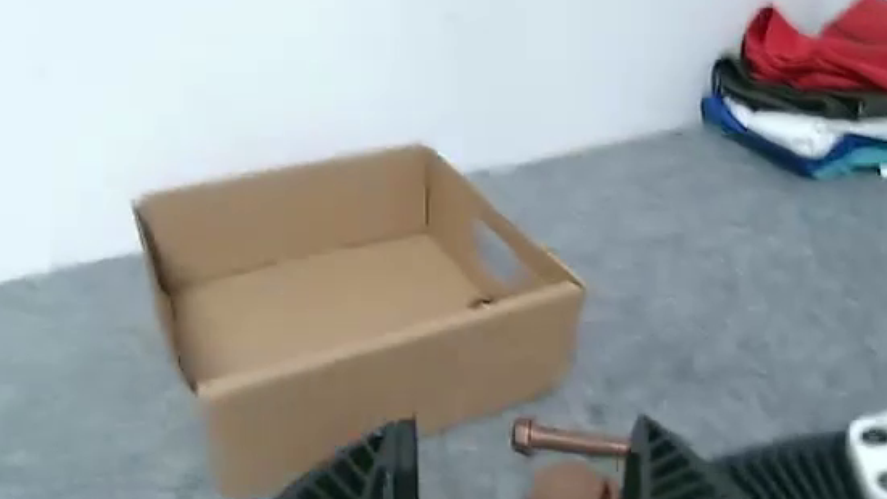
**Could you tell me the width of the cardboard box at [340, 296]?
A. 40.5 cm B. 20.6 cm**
B

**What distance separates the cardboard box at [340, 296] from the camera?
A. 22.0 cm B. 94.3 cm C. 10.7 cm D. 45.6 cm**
D

